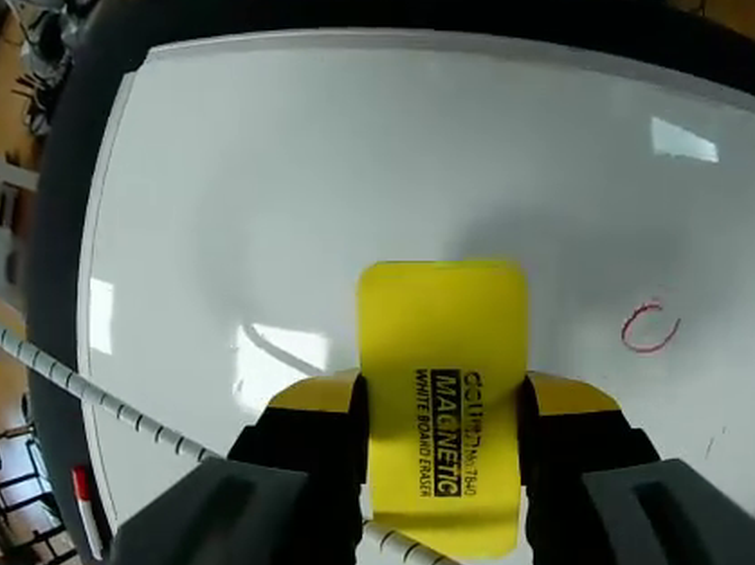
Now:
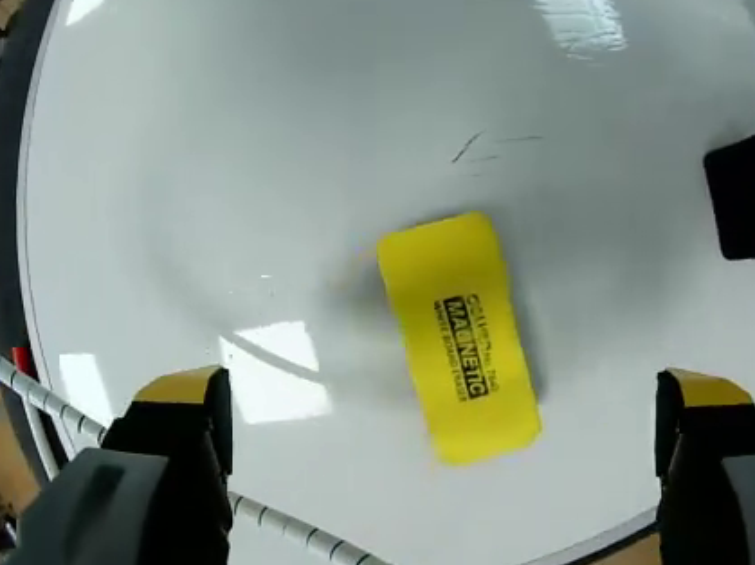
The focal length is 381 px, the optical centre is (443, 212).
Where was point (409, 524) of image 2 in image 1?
out of view
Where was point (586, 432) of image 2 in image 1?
out of view
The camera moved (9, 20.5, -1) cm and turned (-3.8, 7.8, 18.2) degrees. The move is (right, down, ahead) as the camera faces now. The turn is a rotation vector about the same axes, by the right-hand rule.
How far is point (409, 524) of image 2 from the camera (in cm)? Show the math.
In image 1: out of view, so can't triangulate
Depth ≈ 15.7 cm
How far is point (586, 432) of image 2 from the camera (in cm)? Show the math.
In image 1: out of view, so can't triangulate
Depth ≈ 17.2 cm
